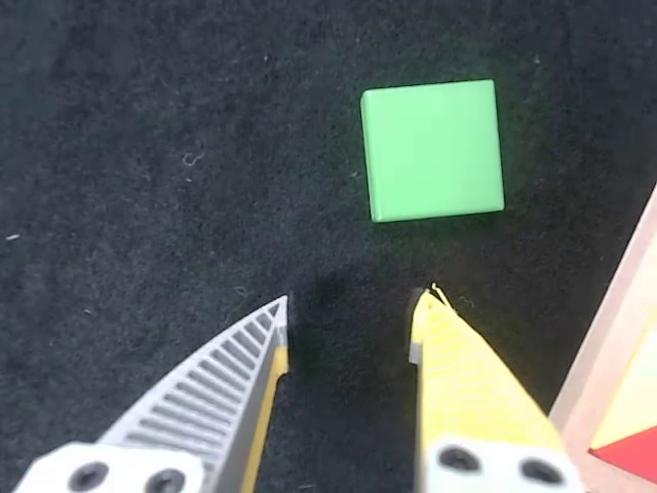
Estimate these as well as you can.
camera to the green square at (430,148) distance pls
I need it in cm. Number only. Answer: 12.4
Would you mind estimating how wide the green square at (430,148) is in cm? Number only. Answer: 3.6
